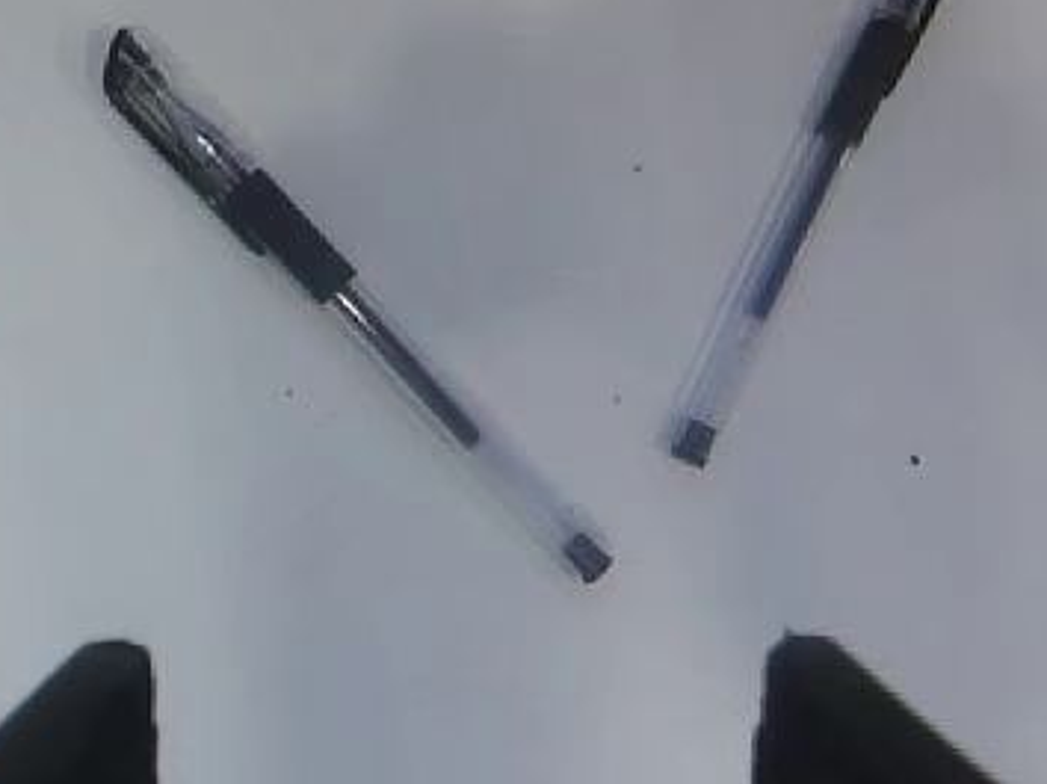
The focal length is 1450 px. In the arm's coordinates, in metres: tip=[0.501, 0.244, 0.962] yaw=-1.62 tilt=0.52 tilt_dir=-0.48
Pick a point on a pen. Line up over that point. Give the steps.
Pen: at (249, 202)
Where the gripper would land: (236, 600)
Error right in the picture ≈ -0.001 m
Error up in the picture ≈ 0.082 m
Picture right, in the arm's axes = (cos(yaw), sin(yaw)) = (cos(-1.62), sin(-1.62)) = (-0.049, -0.999)
Picture up, in the arm's axes = (-sin(yaw), cos(yaw)) = (0.999, -0.049)
Move = error right × picture right + error up × picture up = -0.001 × (-0.049, -0.999) + 0.082 × (0.999, -0.049) = (0.082, -0.003) m
Target = tip + move = (0.501, 0.244) + (0.082, -0.003) = (0.583, 0.241) m
Length of the move = √(0.082² + (-0.003)²) = 0.082 m
Lined up before moving (within 0.02 m)? 0.082 ≥ 0.02, so no
